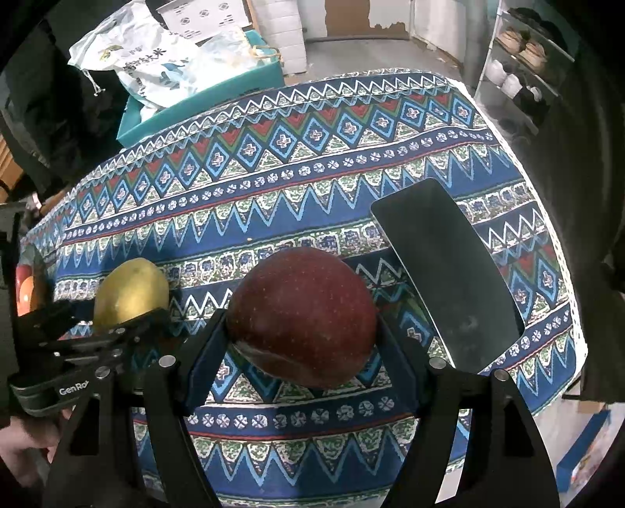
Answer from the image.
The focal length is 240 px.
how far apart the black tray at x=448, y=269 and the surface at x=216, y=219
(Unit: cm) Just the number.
20.4
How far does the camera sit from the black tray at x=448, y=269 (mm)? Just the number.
157
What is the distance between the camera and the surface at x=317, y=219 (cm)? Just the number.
20.1
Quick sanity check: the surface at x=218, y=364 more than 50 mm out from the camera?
Yes.
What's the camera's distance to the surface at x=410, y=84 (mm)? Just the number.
215
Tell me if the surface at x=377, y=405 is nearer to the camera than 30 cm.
Yes.
